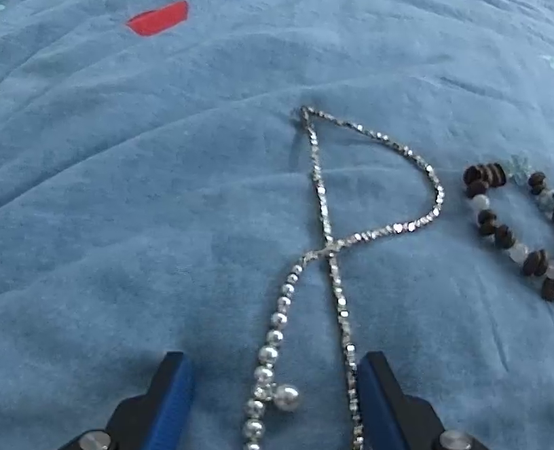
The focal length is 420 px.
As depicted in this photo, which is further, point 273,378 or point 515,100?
point 515,100

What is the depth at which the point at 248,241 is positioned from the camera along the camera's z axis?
0.457 feet

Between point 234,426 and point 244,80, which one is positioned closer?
point 234,426

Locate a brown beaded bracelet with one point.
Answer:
[529,230]

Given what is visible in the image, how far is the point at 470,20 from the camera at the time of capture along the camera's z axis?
322 mm

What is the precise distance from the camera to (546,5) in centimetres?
49.8

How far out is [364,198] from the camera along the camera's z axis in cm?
15.7

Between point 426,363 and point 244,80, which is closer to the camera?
point 426,363

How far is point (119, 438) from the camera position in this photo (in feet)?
0.239

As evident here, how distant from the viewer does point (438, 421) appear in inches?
3.16

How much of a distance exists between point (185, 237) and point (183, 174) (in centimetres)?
2.9

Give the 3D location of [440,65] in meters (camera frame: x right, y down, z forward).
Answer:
(0.103, -0.102, 0.236)

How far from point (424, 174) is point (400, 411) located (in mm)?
113

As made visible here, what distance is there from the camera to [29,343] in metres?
0.107

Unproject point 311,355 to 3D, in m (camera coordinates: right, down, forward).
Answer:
(0.010, 0.038, 0.118)

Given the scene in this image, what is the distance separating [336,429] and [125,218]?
97 millimetres

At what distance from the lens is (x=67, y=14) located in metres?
0.234
